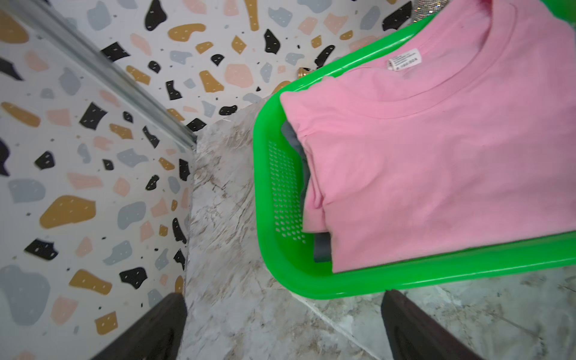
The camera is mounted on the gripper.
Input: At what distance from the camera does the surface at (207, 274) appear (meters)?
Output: Estimated at 0.335 m.
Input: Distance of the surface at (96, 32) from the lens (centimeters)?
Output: Approximately 33.9 cm.
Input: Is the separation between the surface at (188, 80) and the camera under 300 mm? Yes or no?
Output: No.
